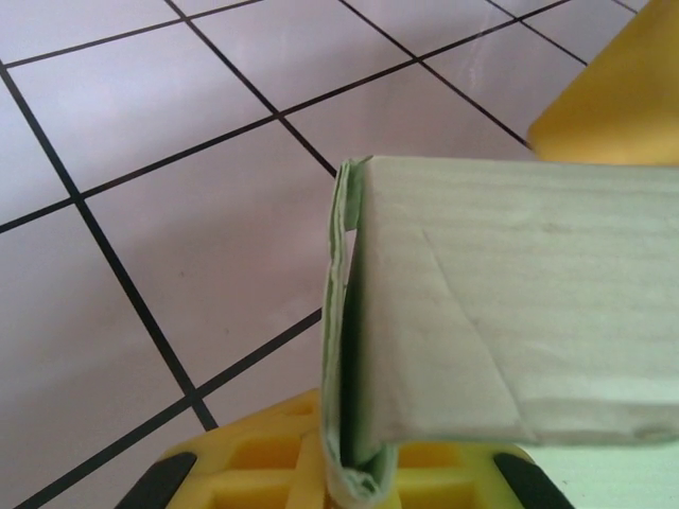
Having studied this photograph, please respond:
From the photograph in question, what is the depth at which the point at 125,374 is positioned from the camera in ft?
0.454

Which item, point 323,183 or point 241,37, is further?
point 241,37

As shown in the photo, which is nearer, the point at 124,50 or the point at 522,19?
the point at 124,50

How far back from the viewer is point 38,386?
0.134 meters

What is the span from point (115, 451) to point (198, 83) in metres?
0.178

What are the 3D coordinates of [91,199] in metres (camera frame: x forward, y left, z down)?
(0.174, 0.102, -0.024)

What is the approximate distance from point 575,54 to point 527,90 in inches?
2.50

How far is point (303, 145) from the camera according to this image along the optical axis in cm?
20.4

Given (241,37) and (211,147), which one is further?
(241,37)

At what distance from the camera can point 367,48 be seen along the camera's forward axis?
0.832 feet

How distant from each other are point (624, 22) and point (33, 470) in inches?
16.72

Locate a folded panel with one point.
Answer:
(509,298)

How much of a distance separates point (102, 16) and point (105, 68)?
0.163 feet

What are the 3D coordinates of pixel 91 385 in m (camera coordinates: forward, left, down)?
(0.135, 0.080, 0.042)

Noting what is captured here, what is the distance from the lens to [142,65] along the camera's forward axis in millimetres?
223

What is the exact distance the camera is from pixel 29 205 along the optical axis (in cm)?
16.9

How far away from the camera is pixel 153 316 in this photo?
0.150 metres

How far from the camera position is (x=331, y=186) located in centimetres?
19.1
